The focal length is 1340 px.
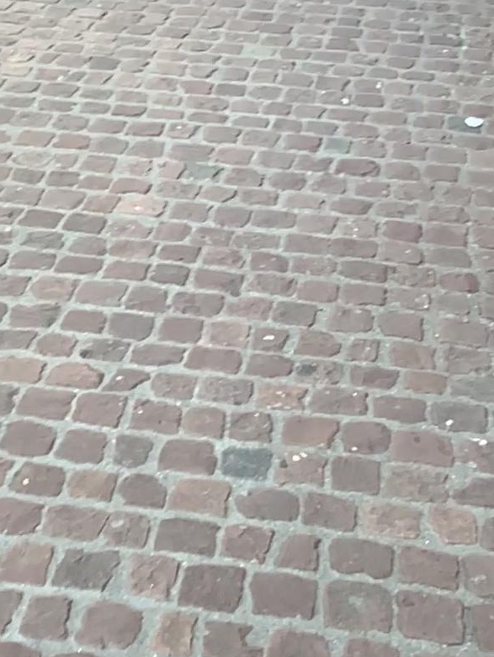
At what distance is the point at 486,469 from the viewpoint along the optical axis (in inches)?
91.7

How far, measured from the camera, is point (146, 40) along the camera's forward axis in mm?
4003

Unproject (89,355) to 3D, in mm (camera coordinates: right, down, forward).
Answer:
(-306, 53, 2579)

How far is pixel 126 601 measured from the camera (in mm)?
2018

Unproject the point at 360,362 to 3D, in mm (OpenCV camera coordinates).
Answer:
(217, 65, 2592)

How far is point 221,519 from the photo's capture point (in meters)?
2.19

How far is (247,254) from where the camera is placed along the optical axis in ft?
9.65

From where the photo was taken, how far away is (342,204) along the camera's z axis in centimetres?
316

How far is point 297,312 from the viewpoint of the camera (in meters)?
2.75

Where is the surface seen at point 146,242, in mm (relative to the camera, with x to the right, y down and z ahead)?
(-225, -192, 2966)

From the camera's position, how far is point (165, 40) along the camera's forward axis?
4011 millimetres

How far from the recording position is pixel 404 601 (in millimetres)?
2043
